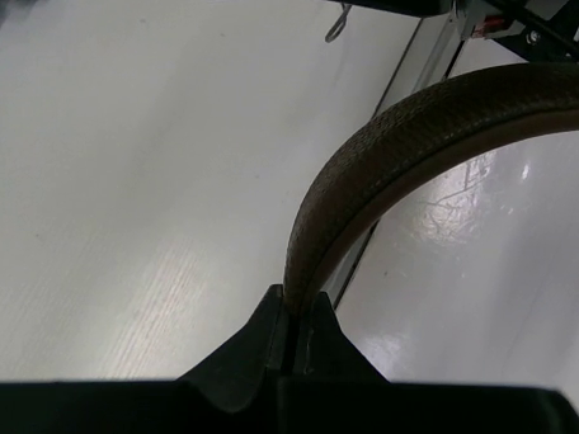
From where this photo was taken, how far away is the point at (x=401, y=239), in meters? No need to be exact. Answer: 0.40 m.
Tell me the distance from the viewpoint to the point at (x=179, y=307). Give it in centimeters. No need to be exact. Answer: 39 cm.
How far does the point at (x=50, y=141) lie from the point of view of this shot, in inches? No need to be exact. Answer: 15 in.
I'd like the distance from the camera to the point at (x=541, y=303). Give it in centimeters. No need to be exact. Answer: 41 cm.
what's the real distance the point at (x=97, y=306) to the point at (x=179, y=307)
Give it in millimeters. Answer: 61 mm.
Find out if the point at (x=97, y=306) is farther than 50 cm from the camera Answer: No.
